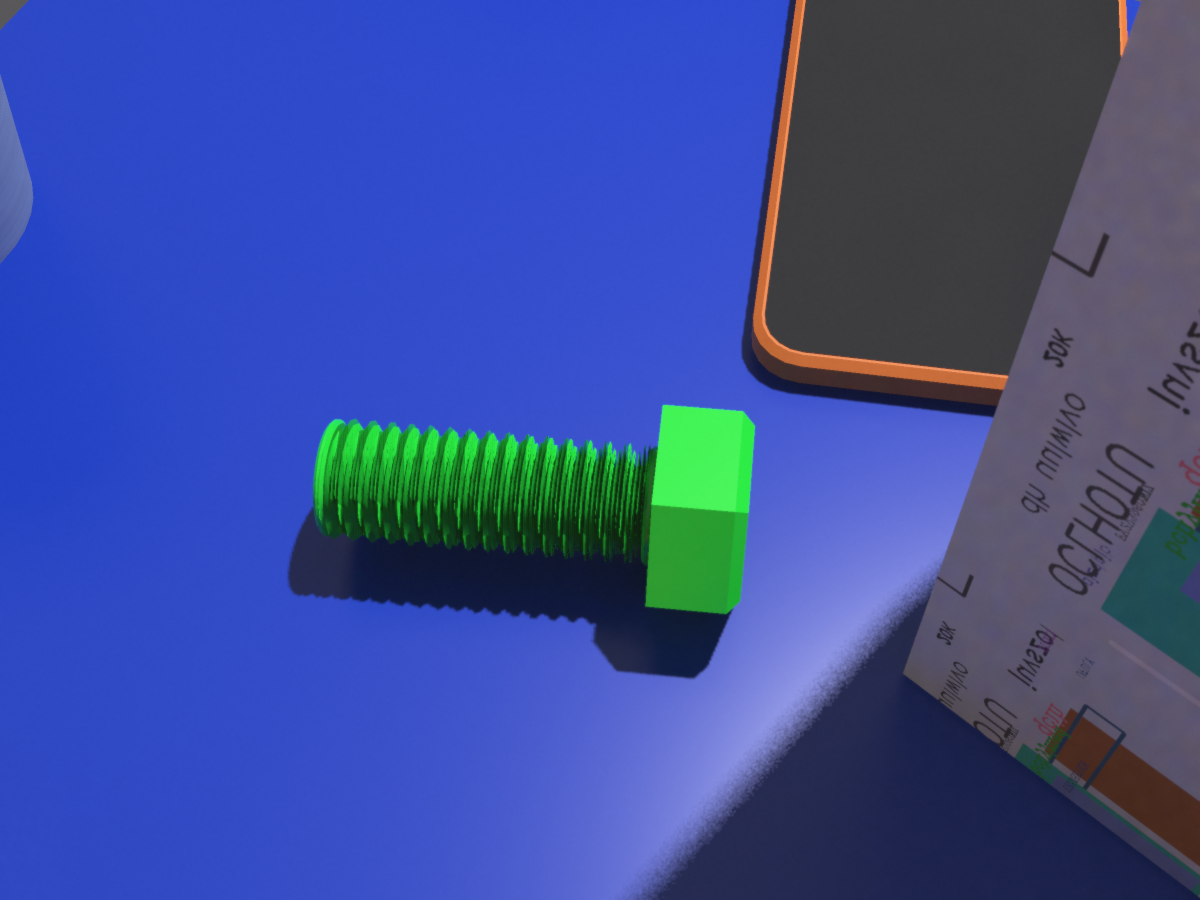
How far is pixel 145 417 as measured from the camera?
10.51 inches

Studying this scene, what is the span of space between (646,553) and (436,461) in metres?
0.04

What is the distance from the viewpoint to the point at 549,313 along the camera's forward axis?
27.7cm

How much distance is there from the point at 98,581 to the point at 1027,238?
0.581ft

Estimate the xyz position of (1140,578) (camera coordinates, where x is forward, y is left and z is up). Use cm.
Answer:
(17.4, -6.4, -1.5)

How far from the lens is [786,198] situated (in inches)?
11.04

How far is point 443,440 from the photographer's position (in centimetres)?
23.4

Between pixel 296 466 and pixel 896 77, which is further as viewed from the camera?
pixel 896 77

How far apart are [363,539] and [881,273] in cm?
10.5

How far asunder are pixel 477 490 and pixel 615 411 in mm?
43

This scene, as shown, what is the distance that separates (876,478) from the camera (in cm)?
25.6

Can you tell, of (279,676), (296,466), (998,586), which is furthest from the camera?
(296,466)

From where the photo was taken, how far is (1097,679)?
0.641 feet

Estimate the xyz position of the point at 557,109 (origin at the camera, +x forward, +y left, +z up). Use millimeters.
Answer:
(306, 9, 71)

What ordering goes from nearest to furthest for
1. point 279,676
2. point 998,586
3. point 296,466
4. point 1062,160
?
point 998,586
point 279,676
point 296,466
point 1062,160

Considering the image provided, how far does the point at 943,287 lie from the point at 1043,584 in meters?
0.09

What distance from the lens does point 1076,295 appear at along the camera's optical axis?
0.493 feet

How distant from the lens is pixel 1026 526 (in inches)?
7.23

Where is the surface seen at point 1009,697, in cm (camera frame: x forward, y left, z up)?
(21.6, -6.0, -3.6)

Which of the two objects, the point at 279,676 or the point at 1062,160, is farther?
the point at 1062,160

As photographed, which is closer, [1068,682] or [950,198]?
[1068,682]

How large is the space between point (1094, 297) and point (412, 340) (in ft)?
0.50

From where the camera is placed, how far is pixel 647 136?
0.30 m
